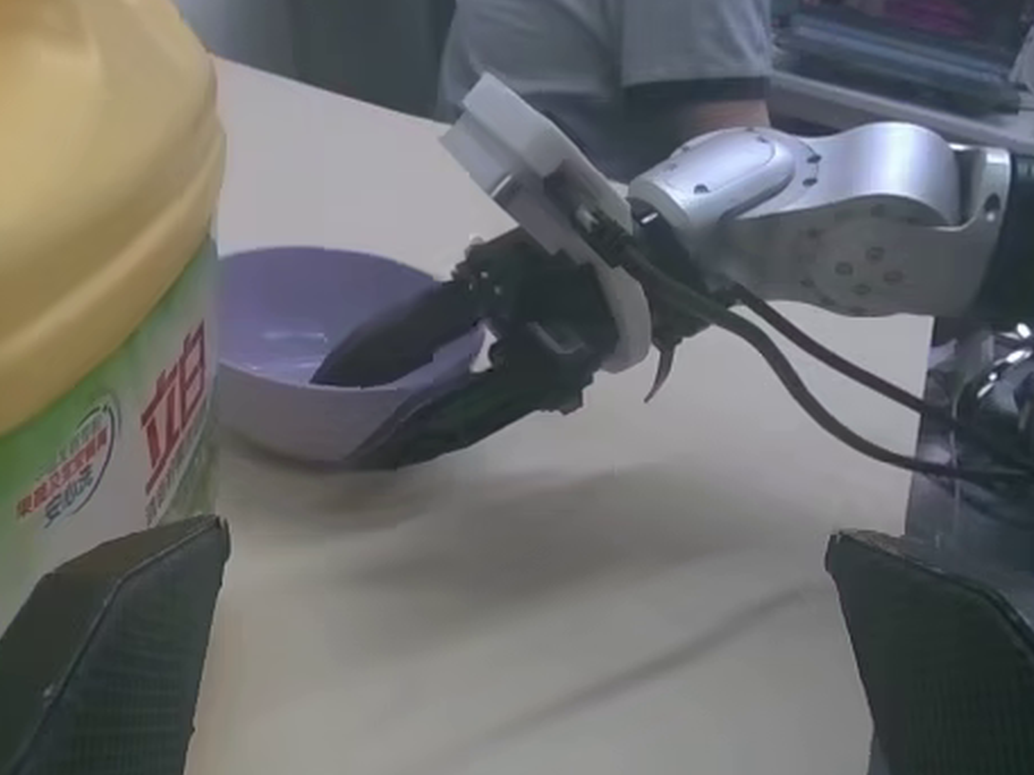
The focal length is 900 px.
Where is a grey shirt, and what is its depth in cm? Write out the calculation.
Position in the image: (577, 32)
Edge pixels: (443, 66), (769, 66)
Span in pixels = 769 - 443 = 326 px
True span ≈ 32.6 cm
Depth = focal length · true span / span in pixels = 900 · 32.6 / 326 = 90.0 cm
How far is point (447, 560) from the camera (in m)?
0.340
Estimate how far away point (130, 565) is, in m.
0.078
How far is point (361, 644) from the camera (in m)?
0.302
